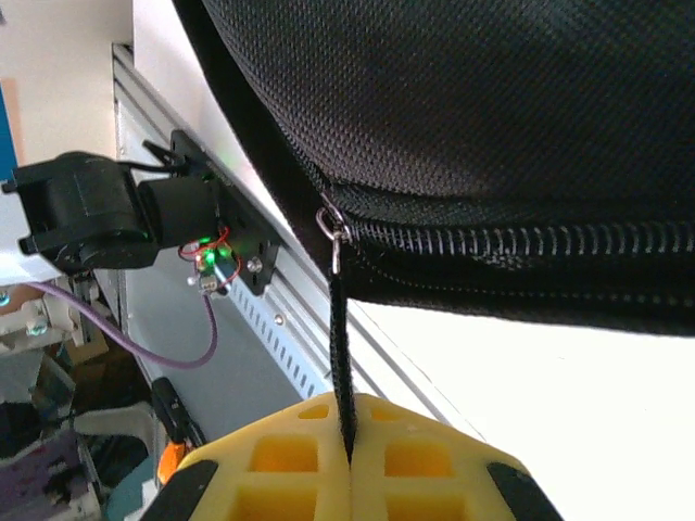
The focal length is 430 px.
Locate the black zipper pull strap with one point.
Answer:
(342, 347)

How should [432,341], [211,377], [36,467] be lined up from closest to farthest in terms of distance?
[432,341], [211,377], [36,467]

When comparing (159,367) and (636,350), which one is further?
(159,367)

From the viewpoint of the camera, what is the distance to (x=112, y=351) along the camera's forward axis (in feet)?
9.028

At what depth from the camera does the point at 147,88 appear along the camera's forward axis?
1.608ft

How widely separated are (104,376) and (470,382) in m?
2.958

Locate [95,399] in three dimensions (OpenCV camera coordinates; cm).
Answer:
(-148.7, 82.8, 251.0)

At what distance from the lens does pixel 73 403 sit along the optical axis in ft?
7.778

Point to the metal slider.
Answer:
(333, 230)

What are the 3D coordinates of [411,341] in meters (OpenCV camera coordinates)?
(0.039, 0.048, 0.255)

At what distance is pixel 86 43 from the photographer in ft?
1.750

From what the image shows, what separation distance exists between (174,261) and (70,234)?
260mm

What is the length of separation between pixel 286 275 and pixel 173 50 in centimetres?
25.7

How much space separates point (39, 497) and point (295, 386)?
3.762 metres

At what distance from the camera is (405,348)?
0.857 ft

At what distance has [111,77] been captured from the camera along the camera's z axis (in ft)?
1.894

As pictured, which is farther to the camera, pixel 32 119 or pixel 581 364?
pixel 32 119

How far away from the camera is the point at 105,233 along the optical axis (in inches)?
12.16

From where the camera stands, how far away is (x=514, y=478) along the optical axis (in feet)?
0.196
